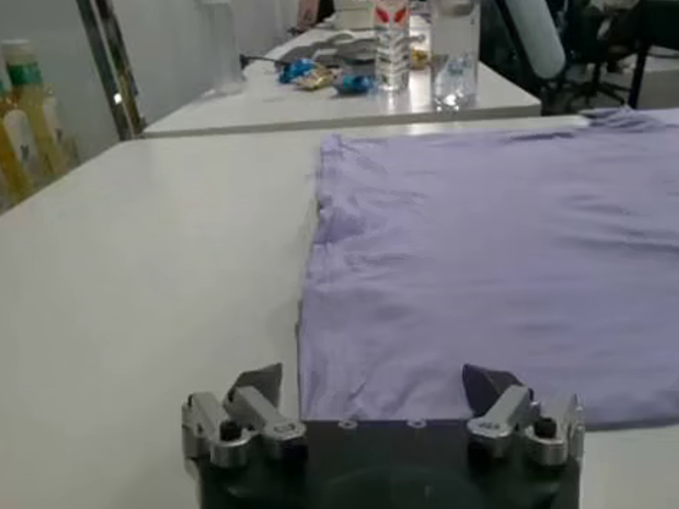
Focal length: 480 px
When point <291, 273> and point <603, 20> are compared by distance to the camera, the closer is point <291, 273>.
Along the camera's viewing axis, the shirt at <531, 235> is 34 centimeters out.
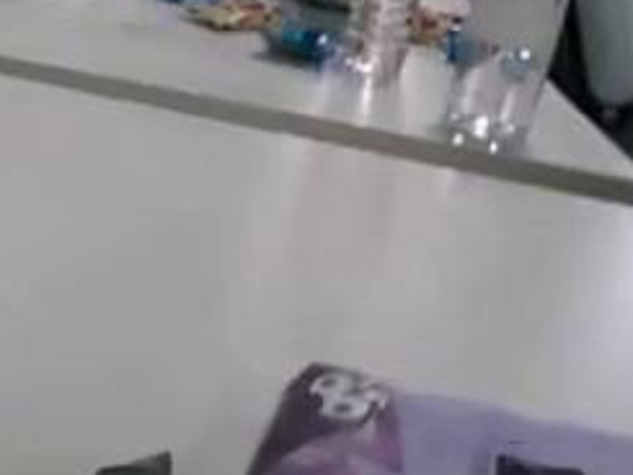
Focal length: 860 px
When point <37, 223> and point <241, 19> are compared by distance to the camera, the closer is point <37, 223>.
Along the camera's viewing axis, point <629, 174> is 63 centimeters out.
